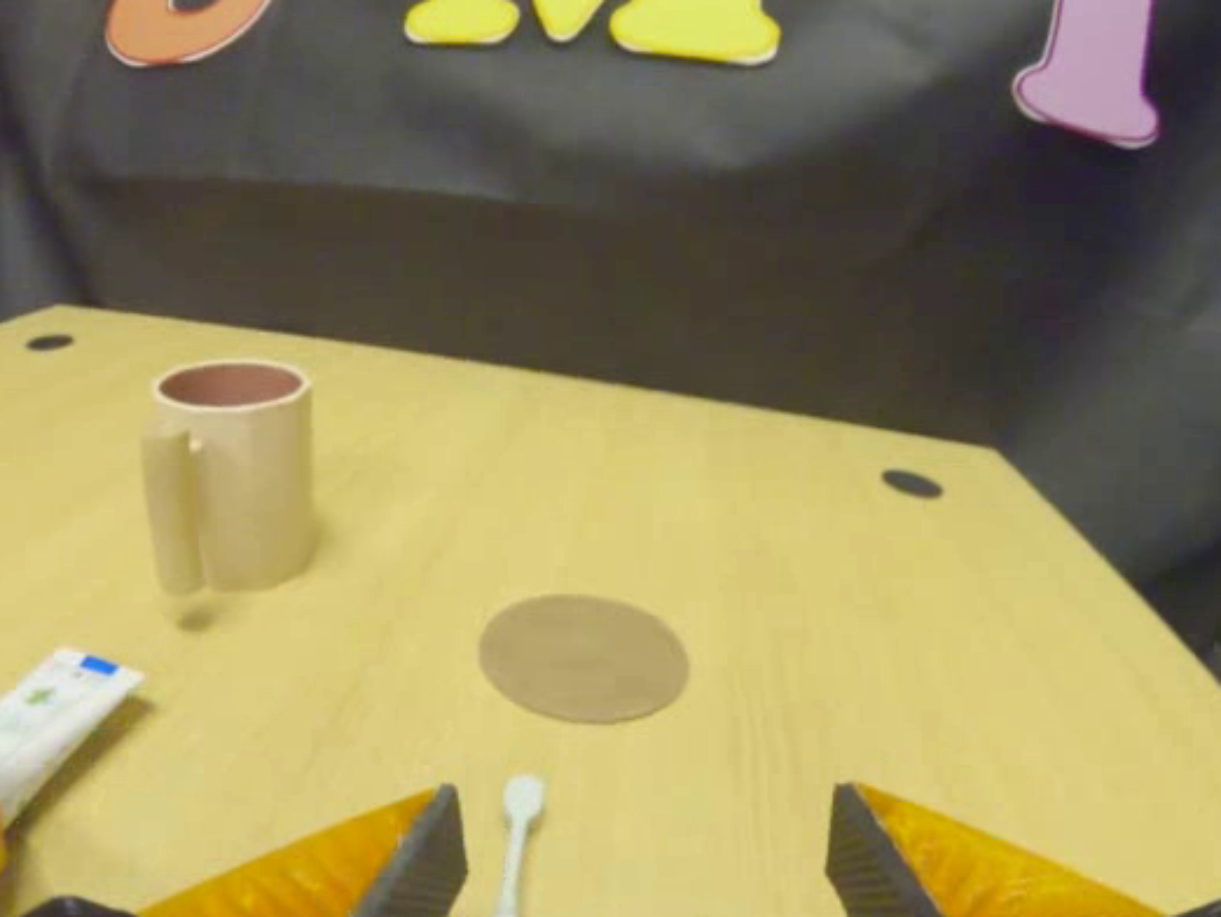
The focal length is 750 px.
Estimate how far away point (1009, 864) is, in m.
0.100
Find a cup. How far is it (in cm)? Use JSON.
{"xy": [211, 490], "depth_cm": 27.9}
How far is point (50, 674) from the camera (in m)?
0.201
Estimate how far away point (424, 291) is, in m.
0.705
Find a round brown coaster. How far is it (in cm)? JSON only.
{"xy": [585, 660], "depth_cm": 31.2}
